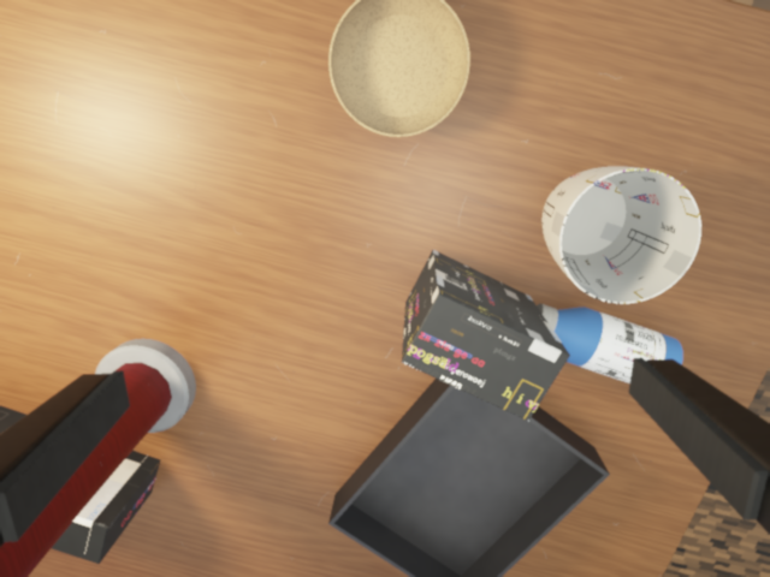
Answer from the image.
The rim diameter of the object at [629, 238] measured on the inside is 8.7 cm.
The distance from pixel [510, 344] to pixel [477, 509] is 26.1 cm.
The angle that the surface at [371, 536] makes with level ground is 90 deg.
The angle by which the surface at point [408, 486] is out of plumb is 90 deg.
